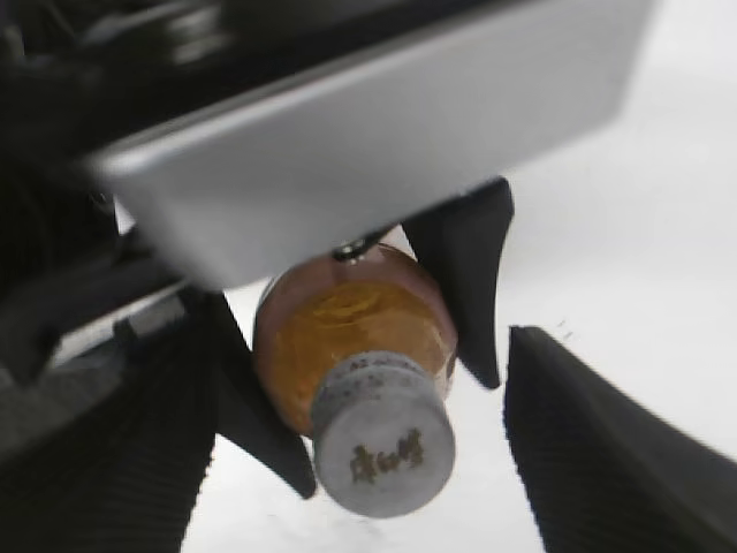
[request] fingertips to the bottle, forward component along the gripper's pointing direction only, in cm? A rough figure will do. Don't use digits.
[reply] Two centimetres.
